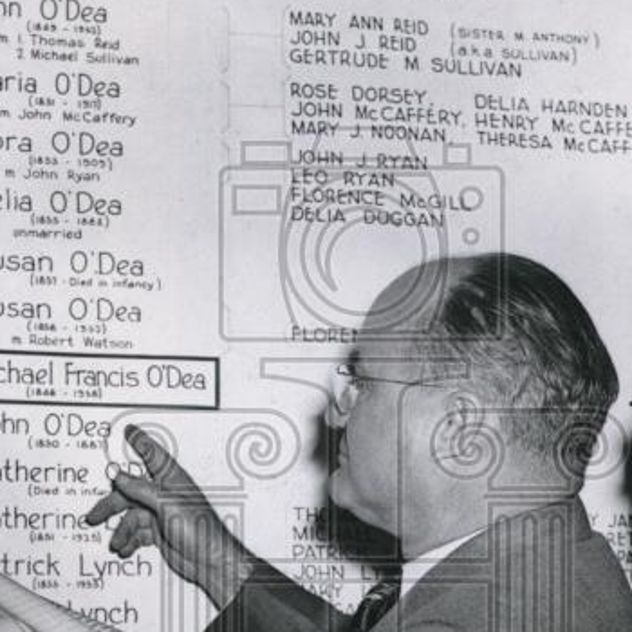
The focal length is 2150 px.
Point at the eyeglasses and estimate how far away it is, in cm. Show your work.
Location: (363, 385)
Endpoints: (331, 394), (437, 378)
Size in the image = √((437 - 331)² + (394 - 378)²) = 107 px
Real size ≈ 9.0 cm
Distance = focal length × real size / size in the image = 2150 × 9.0 / 107 = 180.8 cm
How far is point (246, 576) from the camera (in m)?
1.783
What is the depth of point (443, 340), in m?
1.800
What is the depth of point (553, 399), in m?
1.804
